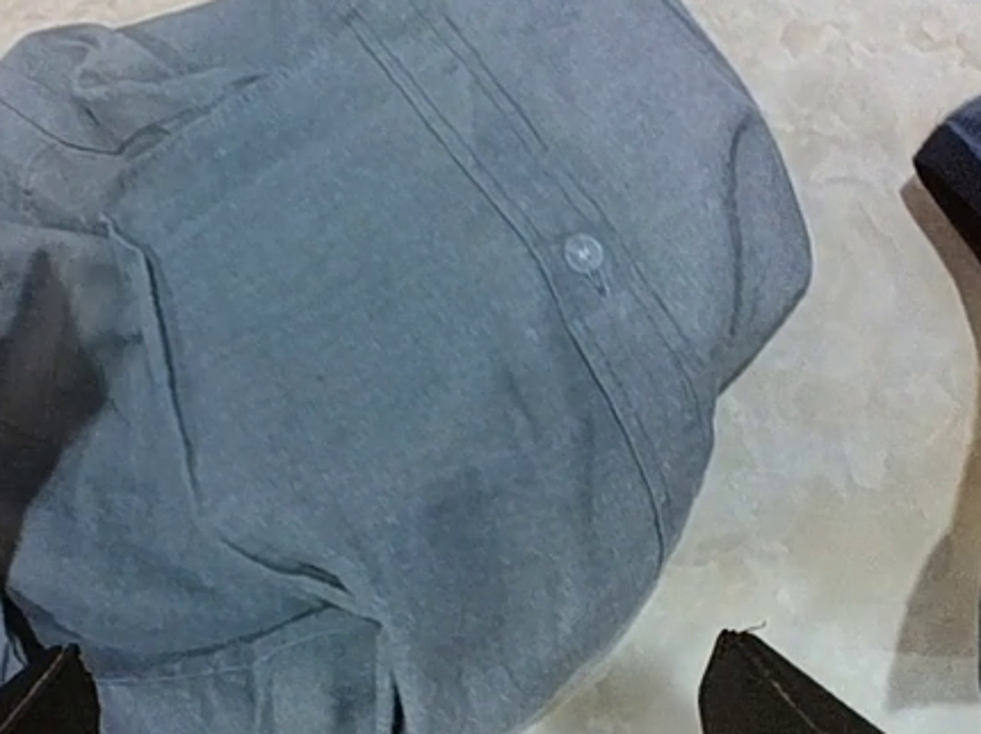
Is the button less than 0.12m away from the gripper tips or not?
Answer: No.
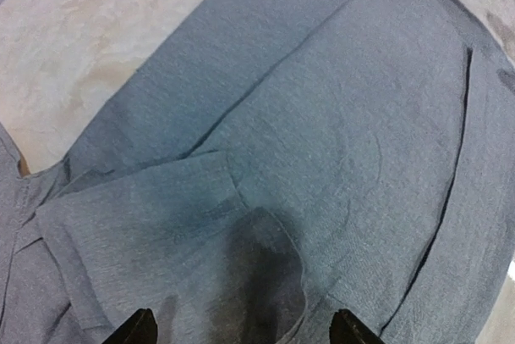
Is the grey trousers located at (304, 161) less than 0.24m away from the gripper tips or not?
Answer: Yes.
